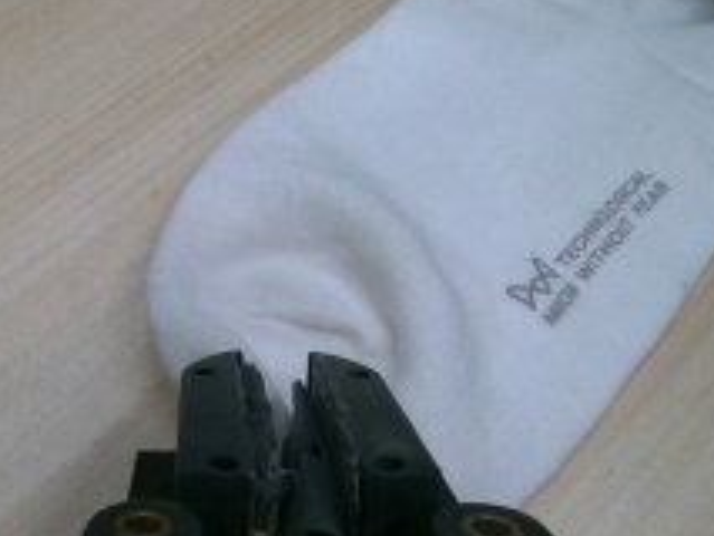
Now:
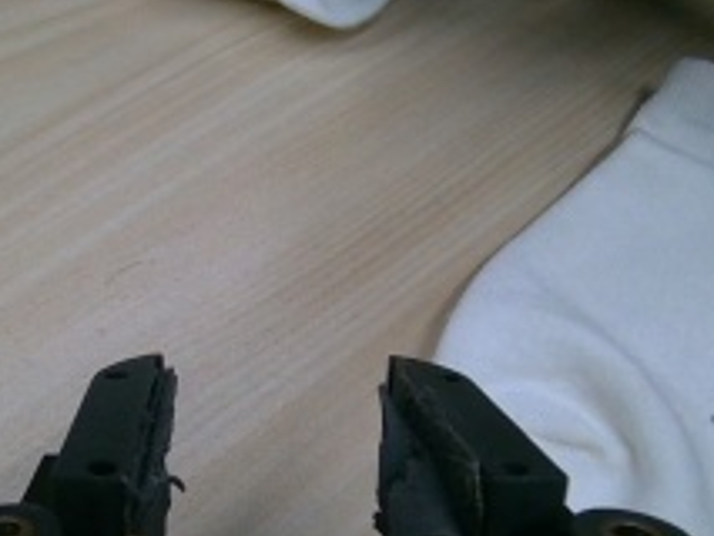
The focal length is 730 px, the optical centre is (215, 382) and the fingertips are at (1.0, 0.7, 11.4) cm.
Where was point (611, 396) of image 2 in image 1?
[376, 269]
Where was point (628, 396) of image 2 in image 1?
[396, 268]
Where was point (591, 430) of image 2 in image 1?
[348, 311]
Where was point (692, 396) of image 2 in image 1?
[485, 266]
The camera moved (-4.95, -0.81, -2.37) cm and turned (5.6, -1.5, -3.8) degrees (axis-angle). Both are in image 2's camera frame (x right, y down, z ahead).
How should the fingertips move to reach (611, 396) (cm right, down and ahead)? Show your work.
Match in image 1: (376, 269)
Lens distortion: small
With the camera's turn undone = (376, 269) rotated by (-5.6, 1.5, 3.8) degrees = (399, 352)
Shift in x = 399 - 611 = -212 px
Pixels from centre = 399 - 215 = 184 px
Depth = (focal length × move right - pixels from centre × move ahead) / shift = (730 × (-4.95) - 184 × (-2.37)) / (-212) = (-3613.5 - (-436.08)) / (-212) = -3177.42 / (-212) = 15.0 cm
Right of the camera = (x - centre x) × depth / focal length = (611 - 215) × 15.0 / 730 = 8.1 cm
Down from the camera = (y - centre y) × depth / focal length = (396 - 382) × 15.0 / 730 = 0.3 cm
Offset = (right, down, depth) - fingertips = (8.1, 0.3, 15.0) - (1.0, 0.7, 11.4) = (7.1, -0.4, 3.6) cm
Between the fingers? no
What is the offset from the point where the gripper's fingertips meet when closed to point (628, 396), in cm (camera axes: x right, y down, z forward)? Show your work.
Match in image 1: (396, 268)
Lens distortion: small
With the camera's turn undone = (396, 268) rotated by (-5.6, 1.5, 3.8) degrees = (419, 352)
Shift in x = 419 - 628 = -209 px
Pixels from centre = 419 - 215 = 204 px
Depth = (focal length × move right - pixels from centre × move ahead) / shift = (730 × (-4.95) - 204 × (-2.37)) / (-209) = (-3613.5 - (-483.48)) / (-209) = -3130.02 / (-209) = 15.0 cm
Right of the camera = (x - centre x) × depth / focal length = (628 - 215) × 15.0 / 730 = 8.5 cm
Down from the camera = (y - centre y) × depth / focal length = (396 - 382) × 15.0 / 730 = 0.3 cm
Offset = (right, down, depth) - fingertips = (8.5, 0.3, 15.0) - (1.0, 0.7, 11.4) = (7.5, -0.4, 3.6) cm
Between the fingers? no
